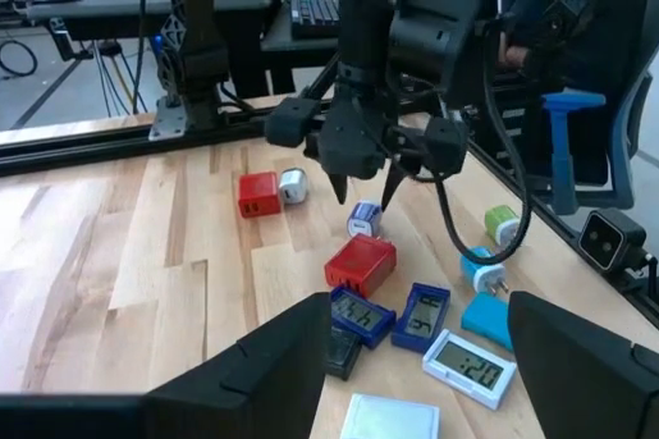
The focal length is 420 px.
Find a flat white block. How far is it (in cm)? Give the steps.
Position in the image: (392, 424)
Opposite edges: (344, 421), (437, 436)
Size in pixels = √((437 - 344)² + (436 - 421)²) = 94 px
True size ≈ 6.2 cm
Distance from the camera = focal length · true size / size in pixels = 420 · 6.2 / 94 = 27.7 cm
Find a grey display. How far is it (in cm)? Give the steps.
Position in the image: (470, 366)
Opposite edges: (441, 350), (497, 379)
Size in pixels = √((497 - 441)² + (379 - 350)²) = 63 px
True size ≈ 4.5 cm
Distance from the camera = focal length · true size / size in pixels = 420 · 4.5 / 63 = 30.0 cm
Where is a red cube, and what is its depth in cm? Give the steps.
Position in the image: (361, 261)
Opposite edges: (340, 286), (385, 241)
Size in pixels = √((385 - 340)² + (286 - 241)²) = 64 px
True size ≈ 6.2 cm
Distance from the camera = focal length · true size / size in pixels = 420 · 6.2 / 64 = 40.7 cm
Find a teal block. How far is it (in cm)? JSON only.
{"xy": [488, 319], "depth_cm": 34.1}
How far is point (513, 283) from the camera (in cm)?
39.2
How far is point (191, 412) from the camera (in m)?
0.042
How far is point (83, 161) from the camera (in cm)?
60.1
